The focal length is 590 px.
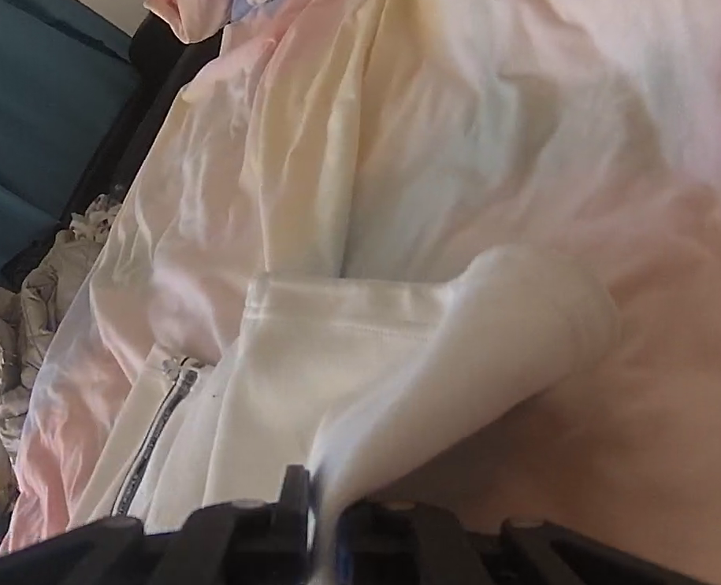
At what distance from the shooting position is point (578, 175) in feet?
0.80

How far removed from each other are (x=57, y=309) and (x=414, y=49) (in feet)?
3.32

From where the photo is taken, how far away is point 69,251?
47.04 inches

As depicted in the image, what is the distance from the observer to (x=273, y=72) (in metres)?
0.55

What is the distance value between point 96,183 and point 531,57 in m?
1.60

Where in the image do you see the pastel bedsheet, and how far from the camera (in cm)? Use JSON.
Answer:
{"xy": [685, 109], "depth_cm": 20.2}

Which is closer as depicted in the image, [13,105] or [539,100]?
[539,100]

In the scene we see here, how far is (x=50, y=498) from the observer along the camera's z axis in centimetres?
50.4

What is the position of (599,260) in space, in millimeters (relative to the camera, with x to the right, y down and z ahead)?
(94, -14, 219)

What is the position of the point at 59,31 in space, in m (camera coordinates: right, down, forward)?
(-0.957, -0.876, 1.605)

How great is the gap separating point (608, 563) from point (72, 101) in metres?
1.94

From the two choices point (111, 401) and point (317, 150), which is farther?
point (111, 401)

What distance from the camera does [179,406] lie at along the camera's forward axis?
397mm

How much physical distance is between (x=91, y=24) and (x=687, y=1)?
77.12 inches

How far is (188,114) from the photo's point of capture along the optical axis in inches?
29.27

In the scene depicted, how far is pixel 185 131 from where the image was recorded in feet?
2.34

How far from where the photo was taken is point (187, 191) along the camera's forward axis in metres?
0.61

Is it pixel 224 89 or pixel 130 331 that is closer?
pixel 130 331
